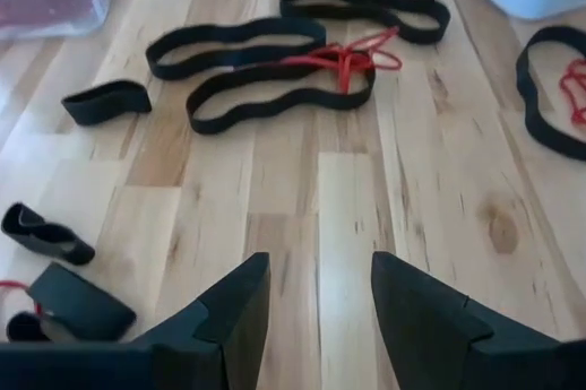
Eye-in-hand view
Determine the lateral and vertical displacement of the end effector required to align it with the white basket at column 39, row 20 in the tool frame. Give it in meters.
left 0.227 / up 0.099
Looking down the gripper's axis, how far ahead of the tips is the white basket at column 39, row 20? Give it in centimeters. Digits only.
24.7
